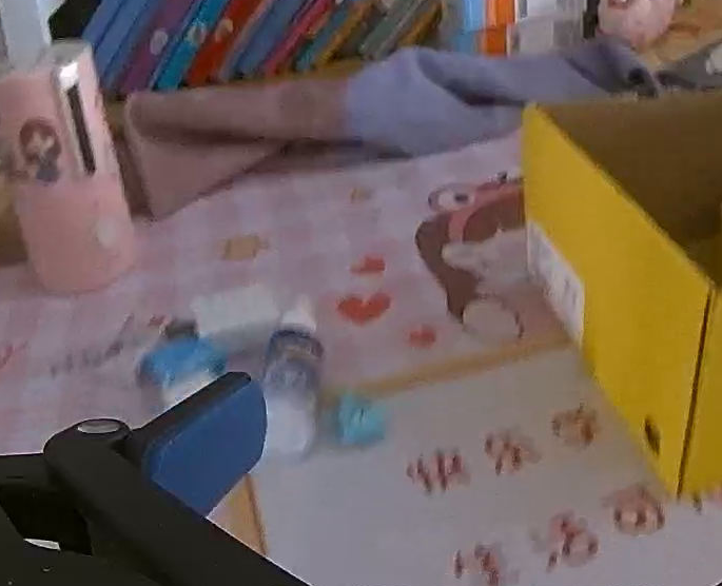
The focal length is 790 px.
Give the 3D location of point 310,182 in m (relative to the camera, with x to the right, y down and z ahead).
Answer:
(-0.044, -0.092, 0.663)

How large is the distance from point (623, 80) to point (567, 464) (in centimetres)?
48.5

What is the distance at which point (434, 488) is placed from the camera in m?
0.369

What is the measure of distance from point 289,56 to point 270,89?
0.136 meters

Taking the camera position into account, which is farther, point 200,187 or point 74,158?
point 200,187

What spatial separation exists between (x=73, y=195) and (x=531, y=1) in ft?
1.599

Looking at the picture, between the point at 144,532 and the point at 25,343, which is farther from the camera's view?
the point at 25,343

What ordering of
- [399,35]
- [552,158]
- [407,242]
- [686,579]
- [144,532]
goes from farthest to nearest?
[399,35], [407,242], [552,158], [686,579], [144,532]

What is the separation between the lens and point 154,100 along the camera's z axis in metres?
0.665

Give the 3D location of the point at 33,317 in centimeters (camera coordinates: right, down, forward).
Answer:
(-23.7, 2.3, 53.4)

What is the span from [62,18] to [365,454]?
0.588 m

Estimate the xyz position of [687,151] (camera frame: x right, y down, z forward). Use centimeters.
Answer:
(21.3, -9.1, 47.8)

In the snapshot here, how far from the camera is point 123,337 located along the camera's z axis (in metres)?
0.480

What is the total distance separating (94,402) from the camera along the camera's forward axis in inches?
17.80

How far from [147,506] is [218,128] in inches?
23.97

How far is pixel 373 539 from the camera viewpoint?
34.8cm

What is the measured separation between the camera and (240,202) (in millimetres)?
646

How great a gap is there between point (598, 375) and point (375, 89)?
35.9cm

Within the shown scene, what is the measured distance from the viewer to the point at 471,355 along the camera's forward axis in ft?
1.477

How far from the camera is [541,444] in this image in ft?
1.261

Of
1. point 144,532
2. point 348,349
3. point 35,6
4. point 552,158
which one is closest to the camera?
point 144,532

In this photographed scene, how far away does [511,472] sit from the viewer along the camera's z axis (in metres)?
0.371
